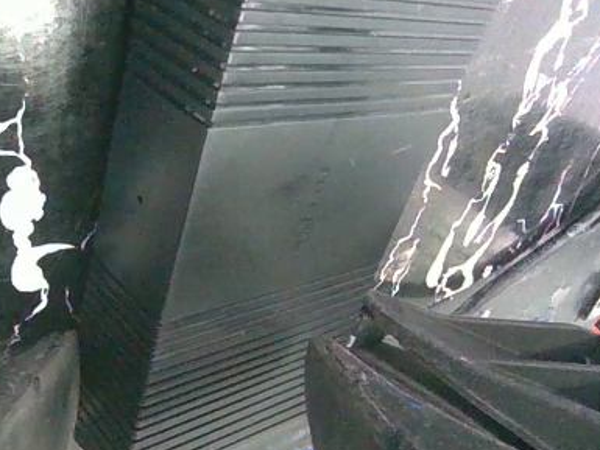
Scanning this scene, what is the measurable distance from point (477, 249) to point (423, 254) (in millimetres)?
42

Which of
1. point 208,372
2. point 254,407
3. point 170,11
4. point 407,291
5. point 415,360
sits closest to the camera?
point 170,11

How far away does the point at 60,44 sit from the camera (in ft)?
0.34

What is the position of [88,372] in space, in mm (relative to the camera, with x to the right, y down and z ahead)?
(-47, 33, 143)

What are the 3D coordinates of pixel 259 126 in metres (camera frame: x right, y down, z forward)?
(-0.007, -0.016, 0.114)

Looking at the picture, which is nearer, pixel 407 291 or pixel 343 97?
pixel 343 97

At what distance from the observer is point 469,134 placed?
0.22 meters

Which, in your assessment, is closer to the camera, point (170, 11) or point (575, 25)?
point (170, 11)

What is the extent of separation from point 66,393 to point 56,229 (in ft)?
0.10

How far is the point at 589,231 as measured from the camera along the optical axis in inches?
14.37

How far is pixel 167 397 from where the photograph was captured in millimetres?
138

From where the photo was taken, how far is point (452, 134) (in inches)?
8.28

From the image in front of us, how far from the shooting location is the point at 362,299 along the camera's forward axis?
17.1 cm

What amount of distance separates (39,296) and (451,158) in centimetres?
13.6

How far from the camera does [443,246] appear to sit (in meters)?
0.25

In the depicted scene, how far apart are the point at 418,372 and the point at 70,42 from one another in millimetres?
135

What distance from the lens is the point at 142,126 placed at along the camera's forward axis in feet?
0.38

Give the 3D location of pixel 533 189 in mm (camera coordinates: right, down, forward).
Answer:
(89, -13, 278)

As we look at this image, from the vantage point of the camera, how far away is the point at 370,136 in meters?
0.14

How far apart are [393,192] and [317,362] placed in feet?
0.14

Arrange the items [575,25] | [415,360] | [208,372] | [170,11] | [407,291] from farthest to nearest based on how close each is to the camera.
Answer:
[407,291] → [575,25] → [415,360] → [208,372] → [170,11]

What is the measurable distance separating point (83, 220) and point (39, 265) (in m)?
0.01

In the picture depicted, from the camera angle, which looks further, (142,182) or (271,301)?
(271,301)
